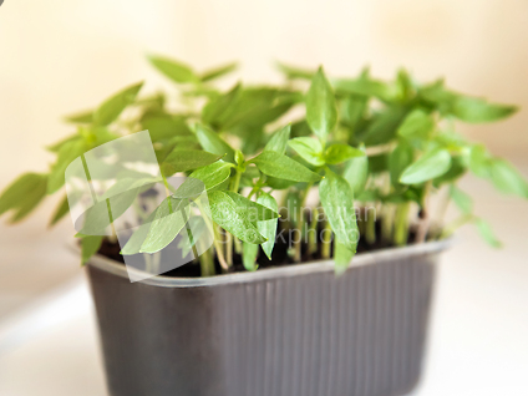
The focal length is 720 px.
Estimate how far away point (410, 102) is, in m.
0.346
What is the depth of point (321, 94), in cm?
29.4
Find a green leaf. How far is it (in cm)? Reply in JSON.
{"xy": [339, 209], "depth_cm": 27.8}
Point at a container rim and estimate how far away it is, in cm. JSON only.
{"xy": [272, 272], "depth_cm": 31.1}
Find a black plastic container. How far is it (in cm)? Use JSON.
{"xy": [265, 334], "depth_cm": 32.0}
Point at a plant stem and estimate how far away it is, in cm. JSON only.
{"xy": [300, 226], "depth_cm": 33.4}
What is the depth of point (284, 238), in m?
0.343
